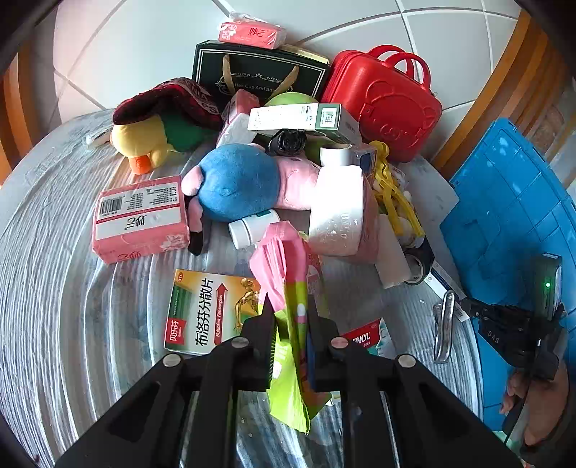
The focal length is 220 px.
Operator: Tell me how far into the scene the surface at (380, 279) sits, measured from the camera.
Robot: 28.8 centimetres
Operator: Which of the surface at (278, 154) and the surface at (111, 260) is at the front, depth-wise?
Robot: The surface at (111, 260)
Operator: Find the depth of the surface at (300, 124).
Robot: 24.3 centimetres
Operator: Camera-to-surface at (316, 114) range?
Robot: 22.9 centimetres
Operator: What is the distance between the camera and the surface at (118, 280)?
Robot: 19.8 centimetres
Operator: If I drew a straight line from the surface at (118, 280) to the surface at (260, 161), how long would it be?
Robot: 21.8 centimetres
